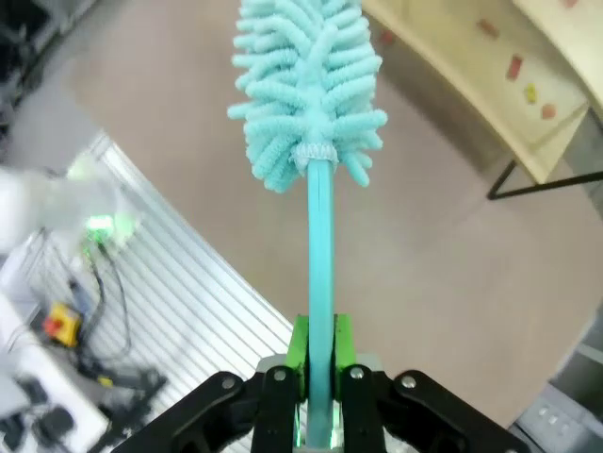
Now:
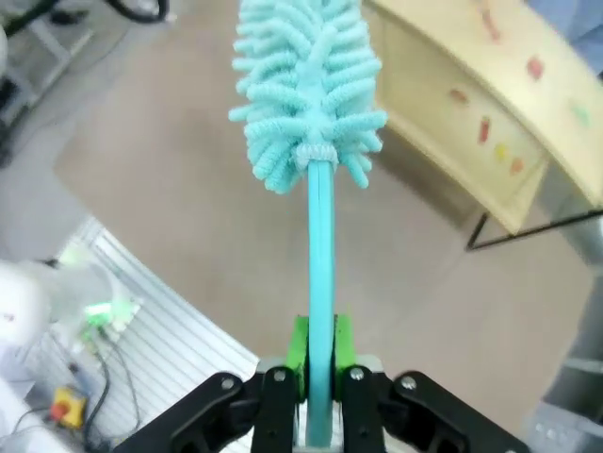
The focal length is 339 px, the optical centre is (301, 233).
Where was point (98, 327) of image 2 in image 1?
[98, 243]
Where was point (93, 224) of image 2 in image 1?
[104, 138]
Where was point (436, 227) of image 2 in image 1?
[456, 169]
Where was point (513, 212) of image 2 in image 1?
[540, 161]
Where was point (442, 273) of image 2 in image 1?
[457, 219]
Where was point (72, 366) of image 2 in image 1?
[70, 283]
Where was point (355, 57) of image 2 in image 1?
moved
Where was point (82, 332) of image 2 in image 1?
[81, 246]
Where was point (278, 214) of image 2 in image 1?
hidden
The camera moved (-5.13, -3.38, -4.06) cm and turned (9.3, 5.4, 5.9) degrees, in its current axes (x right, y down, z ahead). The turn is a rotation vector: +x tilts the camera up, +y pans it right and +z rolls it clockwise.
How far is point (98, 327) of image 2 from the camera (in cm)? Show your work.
Same point in image 1: (98, 243)
Lens distortion: too large to triangulate
Depth by eye ≈ 64.1 cm
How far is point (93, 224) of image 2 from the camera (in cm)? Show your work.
Same point in image 1: (104, 138)
Lens distortion: too large to triangulate
Depth by eye ≈ 71.1 cm
